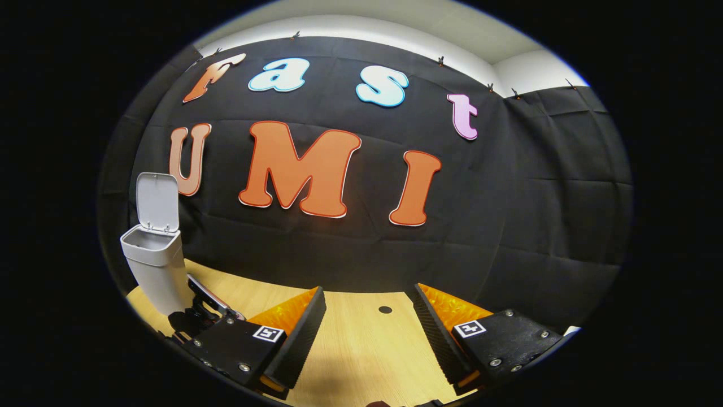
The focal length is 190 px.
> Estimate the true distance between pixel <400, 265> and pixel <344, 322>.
roughly 318 millimetres
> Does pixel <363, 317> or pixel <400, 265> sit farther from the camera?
pixel <400, 265>
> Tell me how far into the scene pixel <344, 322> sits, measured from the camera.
roughly 473 millimetres
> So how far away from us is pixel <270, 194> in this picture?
roughly 509 millimetres
